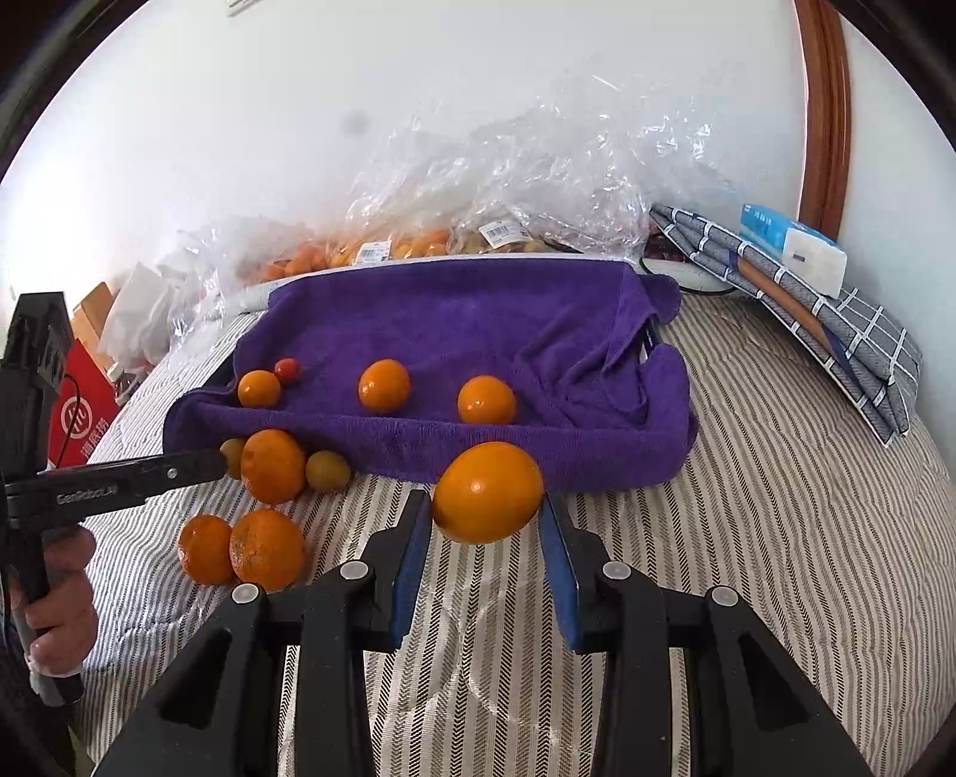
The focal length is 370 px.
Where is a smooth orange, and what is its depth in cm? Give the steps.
Position in the image: (489, 492)
Opposite edges: (446, 536), (527, 454)
Span in the image = √((527 - 446)² + (536 - 454)²) = 115 px
Physical span ≈ 3.7 cm
Distance = focal length × physical span / span in the image = 370 × 3.7 / 115 = 11.9 cm
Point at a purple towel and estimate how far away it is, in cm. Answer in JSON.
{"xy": [605, 441], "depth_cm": 15.4}
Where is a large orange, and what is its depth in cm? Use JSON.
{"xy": [273, 459], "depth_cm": 17.1}
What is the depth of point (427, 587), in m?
0.150
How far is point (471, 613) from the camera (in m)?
0.139
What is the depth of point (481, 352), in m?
0.260
